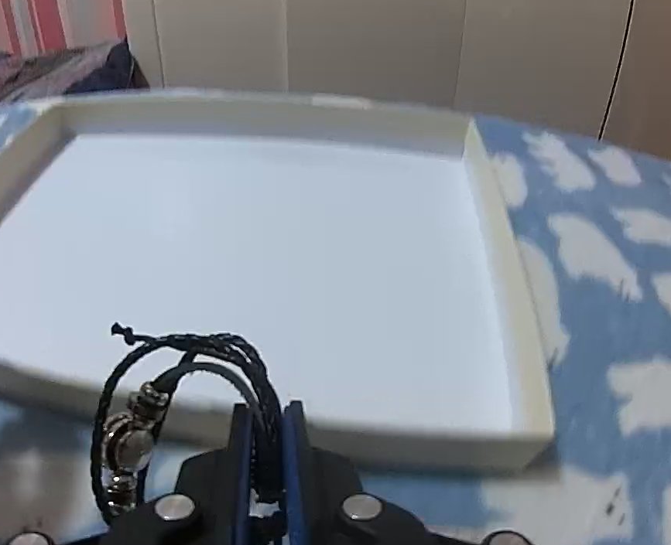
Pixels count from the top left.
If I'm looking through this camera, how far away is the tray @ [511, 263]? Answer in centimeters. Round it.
~23 centimeters
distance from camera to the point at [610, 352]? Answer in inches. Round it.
~9 inches
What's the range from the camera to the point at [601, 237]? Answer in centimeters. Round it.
~29 centimeters
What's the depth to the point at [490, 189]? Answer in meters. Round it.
~0.28 meters
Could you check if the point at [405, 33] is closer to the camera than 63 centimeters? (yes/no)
no
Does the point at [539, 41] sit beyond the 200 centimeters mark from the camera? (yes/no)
no
